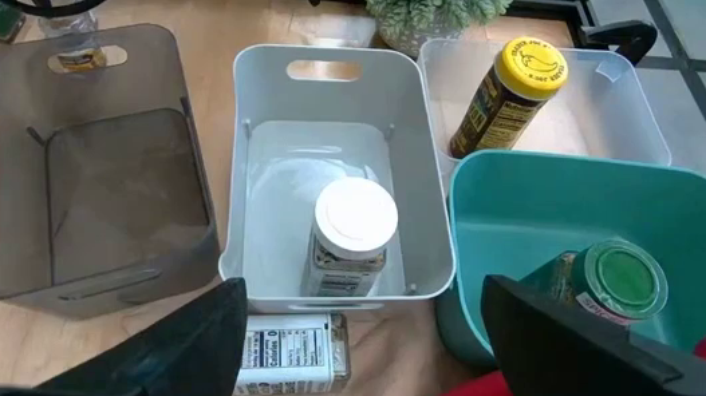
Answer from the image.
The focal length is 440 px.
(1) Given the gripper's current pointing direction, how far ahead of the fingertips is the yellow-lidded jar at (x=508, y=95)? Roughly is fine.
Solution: The yellow-lidded jar at (x=508, y=95) is 23 cm ahead.
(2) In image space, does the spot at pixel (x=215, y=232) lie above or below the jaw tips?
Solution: In the picture, the spot at pixel (x=215, y=232) is above the jaw tips.
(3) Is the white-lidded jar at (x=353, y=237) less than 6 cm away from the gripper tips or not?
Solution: no
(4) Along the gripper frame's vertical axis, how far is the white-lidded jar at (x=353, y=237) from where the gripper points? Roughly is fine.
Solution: Move 3 cm down.
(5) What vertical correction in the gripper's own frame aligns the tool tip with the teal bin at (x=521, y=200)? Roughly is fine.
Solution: Move the gripper 4 cm down.
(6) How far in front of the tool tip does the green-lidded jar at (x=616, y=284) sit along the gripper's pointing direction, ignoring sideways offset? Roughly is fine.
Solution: That'd be 11 cm.
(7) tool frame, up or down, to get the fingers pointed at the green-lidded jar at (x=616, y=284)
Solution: The gripper should go down.
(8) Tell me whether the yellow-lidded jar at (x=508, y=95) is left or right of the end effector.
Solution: It's right for the yellow-lidded jar at (x=508, y=95).
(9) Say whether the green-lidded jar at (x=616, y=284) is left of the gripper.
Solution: no
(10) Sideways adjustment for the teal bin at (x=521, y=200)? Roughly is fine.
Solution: About 15 cm right, I think.
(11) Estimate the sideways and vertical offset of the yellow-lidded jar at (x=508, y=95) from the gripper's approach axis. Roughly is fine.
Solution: Go 12 cm right and 4 cm up.
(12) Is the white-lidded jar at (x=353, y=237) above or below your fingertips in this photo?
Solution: The white-lidded jar at (x=353, y=237) appears above the fingertips in the photo.
